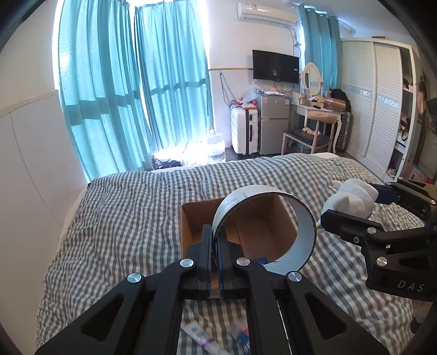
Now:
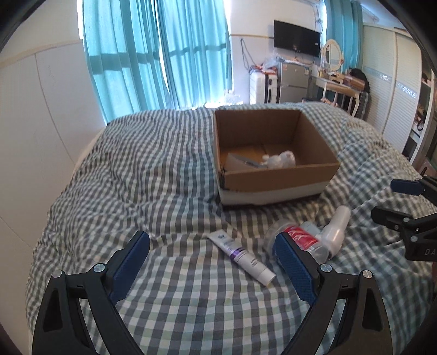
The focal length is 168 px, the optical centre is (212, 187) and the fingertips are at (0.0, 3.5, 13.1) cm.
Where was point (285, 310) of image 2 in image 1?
out of view
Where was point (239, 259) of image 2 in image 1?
[208, 348]
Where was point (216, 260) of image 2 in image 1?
[190, 348]
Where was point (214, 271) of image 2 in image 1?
out of view
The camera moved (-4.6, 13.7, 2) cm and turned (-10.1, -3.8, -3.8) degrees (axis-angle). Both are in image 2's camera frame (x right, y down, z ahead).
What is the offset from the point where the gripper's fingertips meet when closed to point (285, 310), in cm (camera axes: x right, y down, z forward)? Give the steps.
In image 1: out of view, so can't triangulate
Depth ≈ 14.0 cm
Right of the camera ≈ 8.3 cm
Down from the camera ≈ 14.0 cm
Offset = (right, down, depth) − fingertips = (8.3, 14.0, 14.0) − (0.0, 3.5, 13.1) = (8.3, 10.5, 0.9) cm
Would the fingertips close on that exact spot? no
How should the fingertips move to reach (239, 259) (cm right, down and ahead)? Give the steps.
In image 1: (208, 348)
Lens distortion: too large to triangulate
Depth ≈ 20.7 cm
Right of the camera ≈ 3.6 cm
Down from the camera ≈ 9.6 cm
Offset = (right, down, depth) − fingertips = (3.6, 9.6, 20.7) − (0.0, 3.5, 13.1) = (3.6, 6.1, 7.6) cm
Would the fingertips close on that exact spot? no
